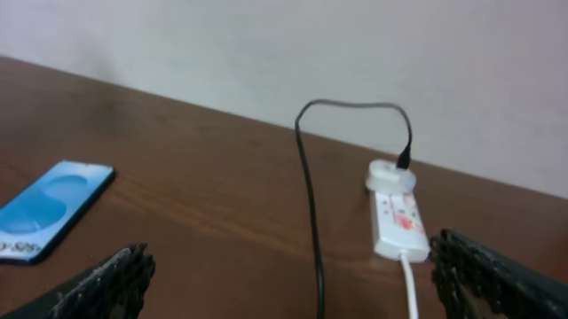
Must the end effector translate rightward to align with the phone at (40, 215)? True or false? False
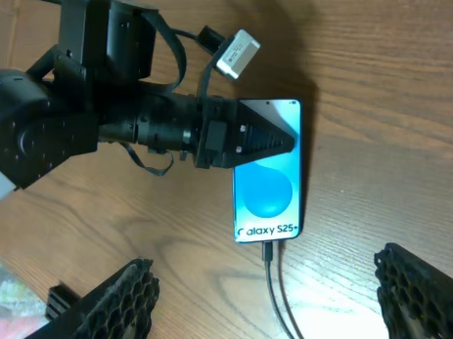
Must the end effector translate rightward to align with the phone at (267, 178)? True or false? True
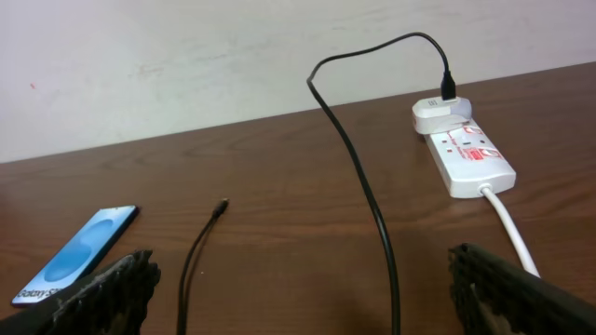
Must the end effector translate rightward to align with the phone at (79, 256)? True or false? False
